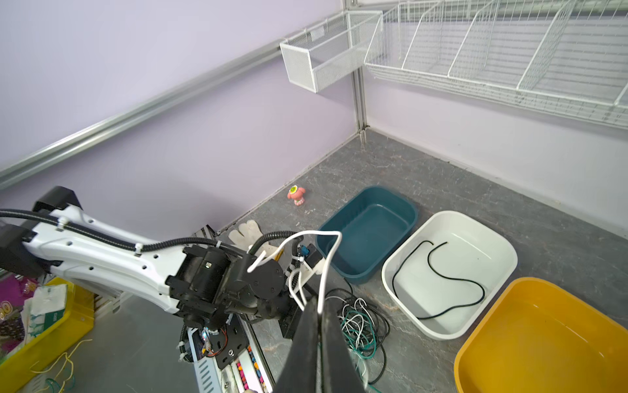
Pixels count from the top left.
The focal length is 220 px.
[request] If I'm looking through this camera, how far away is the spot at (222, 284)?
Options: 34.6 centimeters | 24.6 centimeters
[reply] 34.6 centimeters
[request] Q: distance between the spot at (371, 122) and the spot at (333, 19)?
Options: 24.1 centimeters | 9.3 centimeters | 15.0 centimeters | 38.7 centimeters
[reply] 38.7 centimeters
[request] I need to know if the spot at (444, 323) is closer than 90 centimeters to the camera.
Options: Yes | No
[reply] Yes
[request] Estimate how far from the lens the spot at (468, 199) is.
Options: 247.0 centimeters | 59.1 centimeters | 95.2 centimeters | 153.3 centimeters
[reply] 59.1 centimeters
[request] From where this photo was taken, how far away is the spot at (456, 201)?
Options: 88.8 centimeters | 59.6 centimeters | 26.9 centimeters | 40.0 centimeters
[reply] 59.6 centimeters
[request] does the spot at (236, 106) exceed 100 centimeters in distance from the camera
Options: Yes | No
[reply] No
